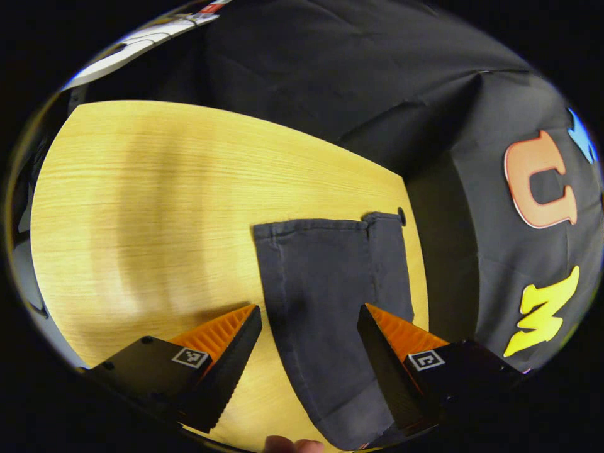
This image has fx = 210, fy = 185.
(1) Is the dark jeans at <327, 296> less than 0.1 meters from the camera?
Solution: no
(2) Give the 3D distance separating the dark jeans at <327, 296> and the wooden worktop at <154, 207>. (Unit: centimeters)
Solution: approx. 19.6 centimeters
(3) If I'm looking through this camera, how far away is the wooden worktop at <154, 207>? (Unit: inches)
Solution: approx. 4.8 inches
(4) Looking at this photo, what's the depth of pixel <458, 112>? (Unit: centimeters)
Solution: approx. 34.2 centimeters
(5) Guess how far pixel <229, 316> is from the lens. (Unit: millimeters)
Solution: approx. 115 millimeters
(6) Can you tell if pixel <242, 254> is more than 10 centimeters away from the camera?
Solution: yes
